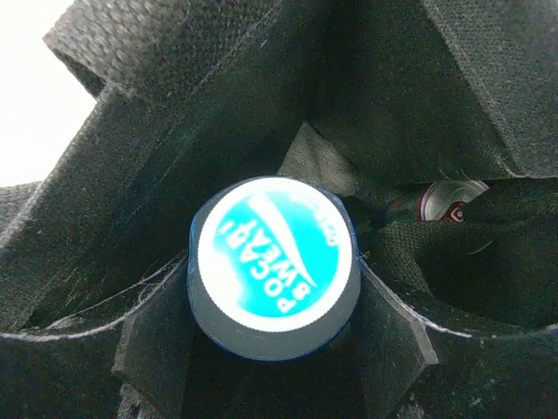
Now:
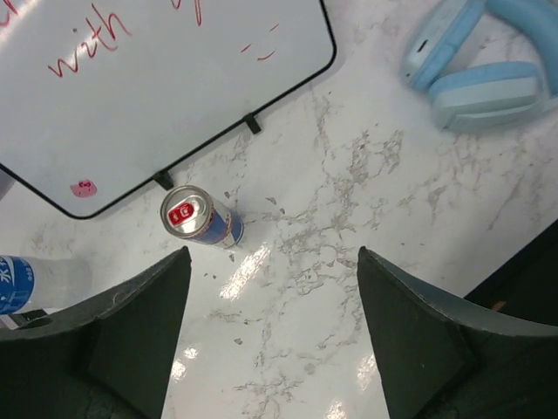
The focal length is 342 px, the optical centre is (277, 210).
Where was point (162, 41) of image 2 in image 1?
out of view
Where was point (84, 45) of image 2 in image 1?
out of view
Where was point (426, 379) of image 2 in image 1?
on the gripper
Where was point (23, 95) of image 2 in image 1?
out of view
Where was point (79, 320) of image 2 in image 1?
on the gripper
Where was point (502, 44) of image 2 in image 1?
out of view
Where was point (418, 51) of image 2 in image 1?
out of view
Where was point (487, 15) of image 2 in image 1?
out of view
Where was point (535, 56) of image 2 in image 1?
out of view
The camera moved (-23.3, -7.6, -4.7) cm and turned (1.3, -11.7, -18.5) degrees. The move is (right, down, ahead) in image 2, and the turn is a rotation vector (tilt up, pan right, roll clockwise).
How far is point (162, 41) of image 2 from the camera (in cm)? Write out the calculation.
Match in image 1: out of view, so can't triangulate
Depth ≈ 36.6 cm
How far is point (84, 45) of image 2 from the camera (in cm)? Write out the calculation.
Match in image 1: out of view, so can't triangulate
Depth ≈ 34.3 cm
